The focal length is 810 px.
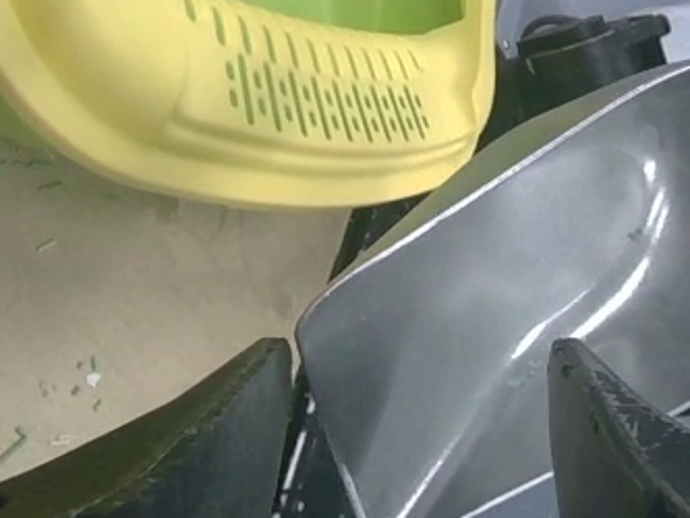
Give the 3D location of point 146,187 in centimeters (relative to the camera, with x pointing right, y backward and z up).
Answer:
(-5.9, -25.4, 2.2)

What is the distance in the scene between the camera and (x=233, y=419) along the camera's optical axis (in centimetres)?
11.1

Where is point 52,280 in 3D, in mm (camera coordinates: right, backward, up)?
(-106, -313, -8)

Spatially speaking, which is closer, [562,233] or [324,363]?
[324,363]

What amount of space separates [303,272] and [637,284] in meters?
0.24

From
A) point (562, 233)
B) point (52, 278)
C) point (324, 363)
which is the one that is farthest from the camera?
point (52, 278)

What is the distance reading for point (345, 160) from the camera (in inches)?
12.37

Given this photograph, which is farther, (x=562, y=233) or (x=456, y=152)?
(x=456, y=152)

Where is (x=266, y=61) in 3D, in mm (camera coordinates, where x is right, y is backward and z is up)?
(-27, -287, 69)

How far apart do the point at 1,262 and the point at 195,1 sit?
114mm

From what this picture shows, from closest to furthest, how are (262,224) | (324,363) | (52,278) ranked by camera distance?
(324,363) < (52,278) < (262,224)

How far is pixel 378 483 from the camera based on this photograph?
0.15 metres

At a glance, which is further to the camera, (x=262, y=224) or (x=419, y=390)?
(x=262, y=224)

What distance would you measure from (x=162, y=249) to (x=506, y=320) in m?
0.21

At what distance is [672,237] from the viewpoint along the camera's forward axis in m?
0.20

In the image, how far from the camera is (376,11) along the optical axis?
0.45 meters

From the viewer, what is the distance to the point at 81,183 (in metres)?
0.33

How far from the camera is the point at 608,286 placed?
7.70 inches

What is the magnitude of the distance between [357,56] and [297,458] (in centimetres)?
19.0

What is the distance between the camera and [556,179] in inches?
7.13

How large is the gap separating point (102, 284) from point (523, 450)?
8.20 inches

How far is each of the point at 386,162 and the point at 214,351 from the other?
4.48 inches

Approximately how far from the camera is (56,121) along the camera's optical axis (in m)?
0.23
